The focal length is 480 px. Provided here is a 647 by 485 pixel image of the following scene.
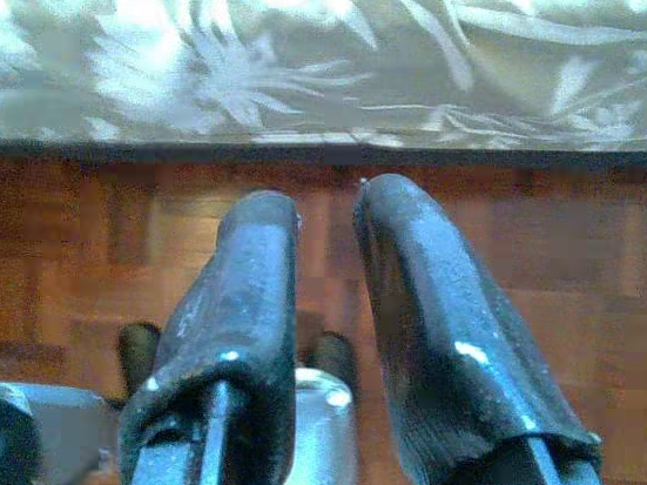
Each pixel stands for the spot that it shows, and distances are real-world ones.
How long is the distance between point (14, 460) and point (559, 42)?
0.479m

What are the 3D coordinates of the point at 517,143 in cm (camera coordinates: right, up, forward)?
(17.9, 9.0, 43.3)

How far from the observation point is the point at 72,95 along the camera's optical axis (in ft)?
1.270

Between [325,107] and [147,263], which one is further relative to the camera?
[147,263]

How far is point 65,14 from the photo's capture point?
1.034 feet

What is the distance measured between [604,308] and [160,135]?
63.7cm

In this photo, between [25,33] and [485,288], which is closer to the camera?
[485,288]

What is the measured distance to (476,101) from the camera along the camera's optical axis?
1.235 feet

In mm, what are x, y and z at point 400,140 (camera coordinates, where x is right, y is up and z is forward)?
(75, 98, 456)

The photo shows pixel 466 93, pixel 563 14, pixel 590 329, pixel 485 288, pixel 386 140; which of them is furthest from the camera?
pixel 590 329

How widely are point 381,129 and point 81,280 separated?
1.804 feet

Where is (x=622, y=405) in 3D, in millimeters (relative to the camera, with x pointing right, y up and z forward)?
(437, -238, 674)

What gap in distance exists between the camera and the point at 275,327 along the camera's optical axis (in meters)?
0.062

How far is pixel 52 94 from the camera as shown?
15.21 inches

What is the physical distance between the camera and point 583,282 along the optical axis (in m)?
0.675

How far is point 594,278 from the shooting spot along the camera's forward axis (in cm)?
67.4

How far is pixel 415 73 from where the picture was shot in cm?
35.1

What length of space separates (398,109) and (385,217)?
1.138ft

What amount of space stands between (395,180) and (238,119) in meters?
0.367

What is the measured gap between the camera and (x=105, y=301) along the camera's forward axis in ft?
2.387

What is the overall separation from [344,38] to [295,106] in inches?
3.78

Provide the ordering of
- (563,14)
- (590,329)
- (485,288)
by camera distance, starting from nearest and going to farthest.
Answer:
(485,288) → (563,14) → (590,329)

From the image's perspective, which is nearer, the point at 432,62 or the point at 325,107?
the point at 432,62
